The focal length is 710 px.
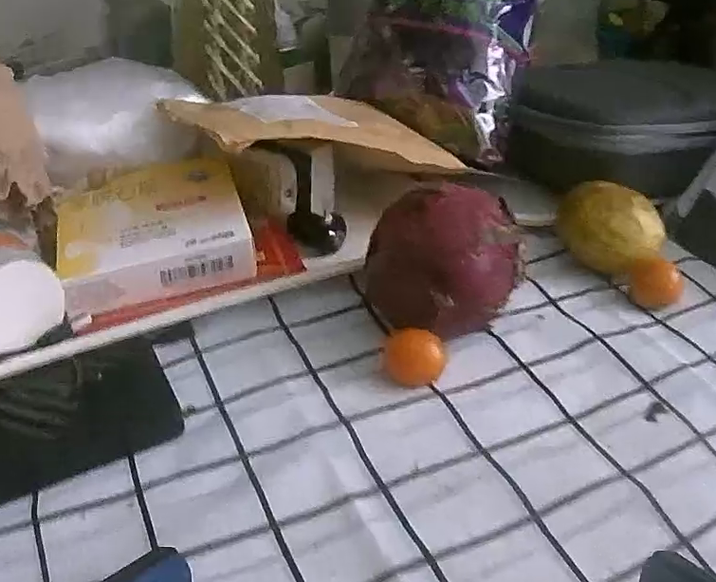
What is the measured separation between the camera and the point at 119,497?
0.27 meters

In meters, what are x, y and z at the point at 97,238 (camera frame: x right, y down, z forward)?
(-0.147, -0.032, 0.380)

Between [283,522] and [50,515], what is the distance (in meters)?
0.10

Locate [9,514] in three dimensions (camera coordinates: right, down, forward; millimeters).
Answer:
(-150, 89, 262)

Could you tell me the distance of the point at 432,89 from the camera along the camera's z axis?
45.5 centimetres

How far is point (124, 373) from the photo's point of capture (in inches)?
12.76

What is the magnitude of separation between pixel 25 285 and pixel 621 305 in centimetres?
31.8

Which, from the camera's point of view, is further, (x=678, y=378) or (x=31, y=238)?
(x=31, y=238)

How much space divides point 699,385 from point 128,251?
0.999ft

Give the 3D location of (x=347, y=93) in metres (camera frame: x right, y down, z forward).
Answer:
(-0.009, -0.145, 0.503)

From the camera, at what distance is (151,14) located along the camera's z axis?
30.33 inches

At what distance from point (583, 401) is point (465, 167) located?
0.573 feet

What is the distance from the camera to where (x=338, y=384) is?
1.074 feet

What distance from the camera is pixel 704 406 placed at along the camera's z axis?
304mm

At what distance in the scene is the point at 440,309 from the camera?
322 mm

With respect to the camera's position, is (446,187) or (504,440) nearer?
(504,440)

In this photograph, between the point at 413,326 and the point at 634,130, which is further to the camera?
the point at 634,130

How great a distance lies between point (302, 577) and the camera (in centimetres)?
23.9

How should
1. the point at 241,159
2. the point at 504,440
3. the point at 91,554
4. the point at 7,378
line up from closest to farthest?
the point at 91,554
the point at 504,440
the point at 7,378
the point at 241,159

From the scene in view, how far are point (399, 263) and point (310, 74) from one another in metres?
0.54

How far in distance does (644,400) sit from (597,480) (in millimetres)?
59

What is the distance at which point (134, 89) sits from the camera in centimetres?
45.3

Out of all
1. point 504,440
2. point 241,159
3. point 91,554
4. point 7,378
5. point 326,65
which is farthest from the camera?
point 326,65
